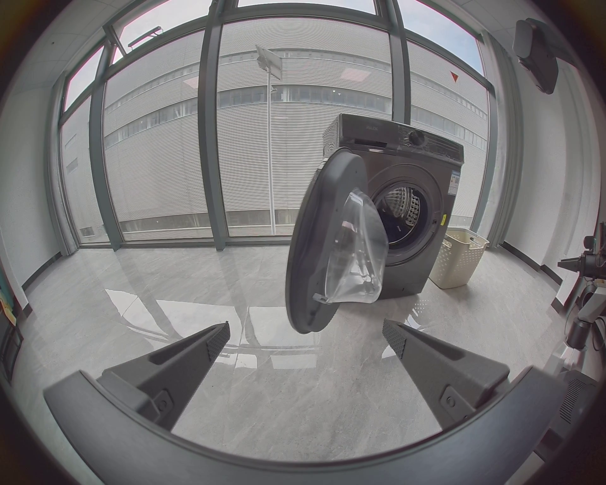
Which is the closer of the two, the point at x=389, y=145 or the point at x=328, y=354? point at x=389, y=145
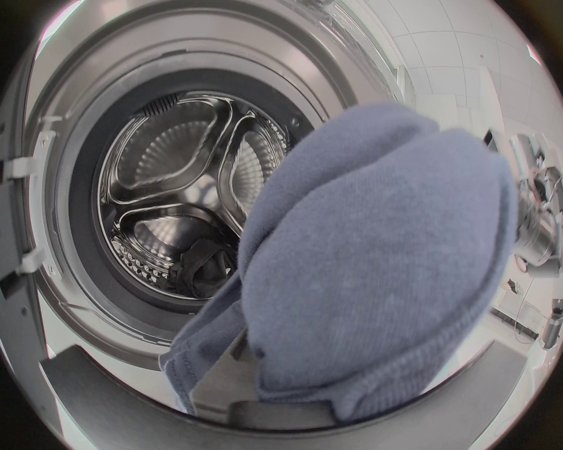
Which is the closer of the two, the point at x=189, y=198 or the point at x=162, y=311? point at x=162, y=311
